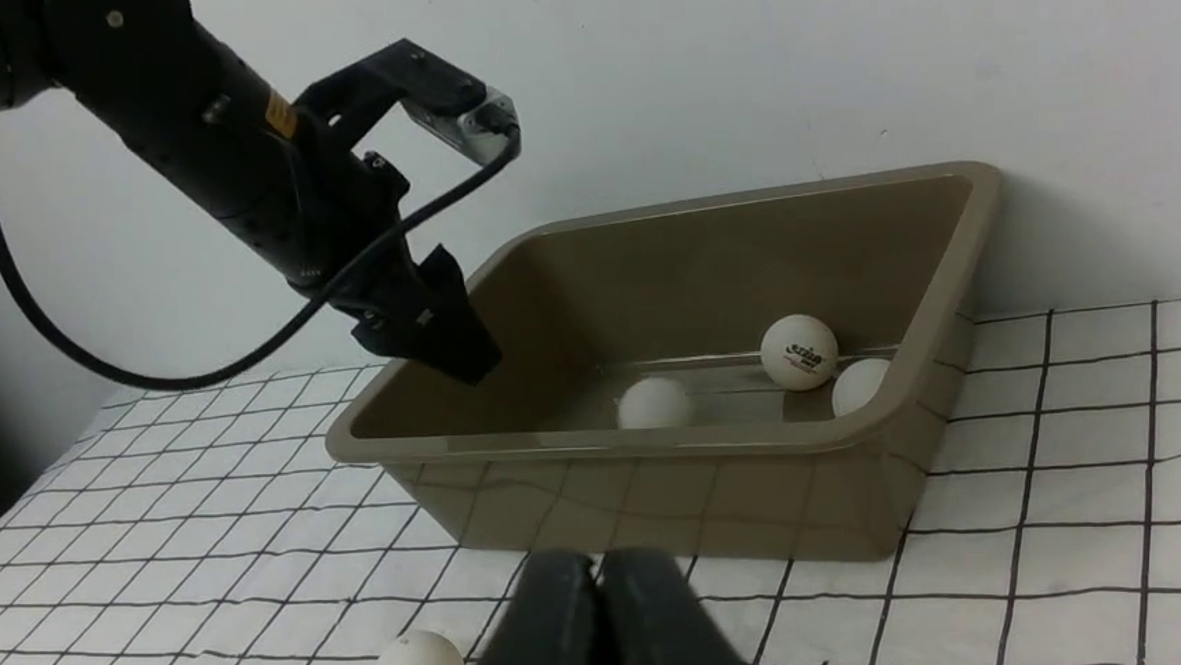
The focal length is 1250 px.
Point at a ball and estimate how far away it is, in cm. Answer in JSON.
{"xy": [797, 349], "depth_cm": 64.7}
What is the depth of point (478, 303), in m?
0.739
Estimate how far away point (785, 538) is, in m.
0.546
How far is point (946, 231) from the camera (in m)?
0.630
